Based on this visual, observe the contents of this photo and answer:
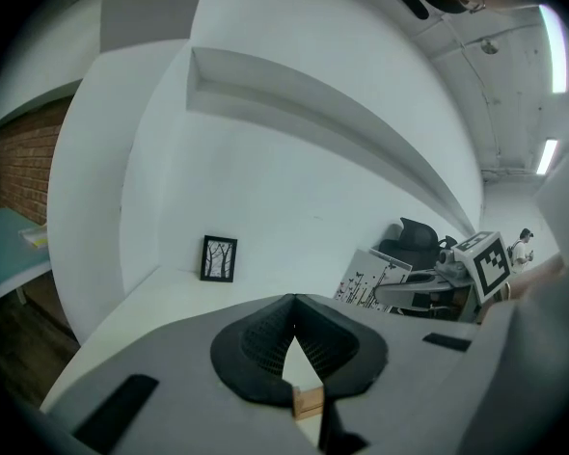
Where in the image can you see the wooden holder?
(310, 401)

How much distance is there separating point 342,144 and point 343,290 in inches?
23.92

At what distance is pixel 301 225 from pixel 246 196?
23.1cm

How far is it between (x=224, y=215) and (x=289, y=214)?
23.3 cm

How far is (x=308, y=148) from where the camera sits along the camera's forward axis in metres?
0.520

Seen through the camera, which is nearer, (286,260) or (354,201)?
(286,260)

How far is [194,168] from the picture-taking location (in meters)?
0.424

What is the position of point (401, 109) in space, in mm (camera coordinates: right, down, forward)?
(543, -556, 441)

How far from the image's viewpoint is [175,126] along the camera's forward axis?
0.351 metres

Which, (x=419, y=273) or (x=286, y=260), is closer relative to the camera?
(x=419, y=273)

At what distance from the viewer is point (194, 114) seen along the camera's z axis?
0.387 meters

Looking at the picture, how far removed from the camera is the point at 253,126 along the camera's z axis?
1.483 ft

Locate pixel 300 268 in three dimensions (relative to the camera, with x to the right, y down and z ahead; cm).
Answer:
(6.5, 17.0, 58.7)

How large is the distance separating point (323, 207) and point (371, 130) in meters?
0.421

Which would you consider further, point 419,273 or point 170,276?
point 170,276

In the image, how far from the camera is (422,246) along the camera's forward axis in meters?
0.656

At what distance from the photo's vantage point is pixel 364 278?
19.4cm

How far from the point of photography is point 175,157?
0.398 meters
